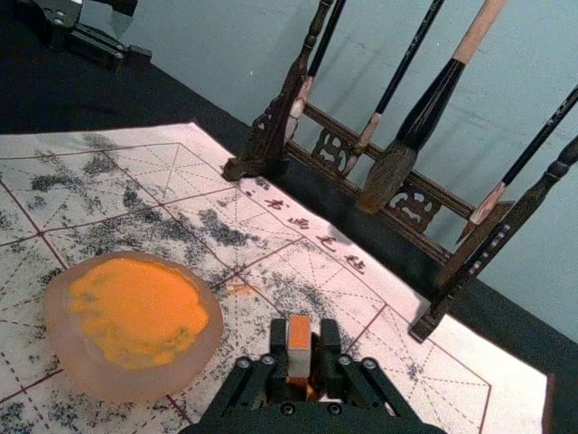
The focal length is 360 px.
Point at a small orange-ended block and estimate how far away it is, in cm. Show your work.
Position in the image: (300, 323)
Edge pixels: (299, 315), (299, 376)
Apparent size = 376 − 315 = 61 px
Physical size ≈ 2.5 cm
Depth = focal length × physical size ÷ apparent size = 360 × 2.5 ÷ 61 = 14.8 cm
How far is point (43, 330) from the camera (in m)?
0.192
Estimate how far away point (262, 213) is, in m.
0.368
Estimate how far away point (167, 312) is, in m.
0.211
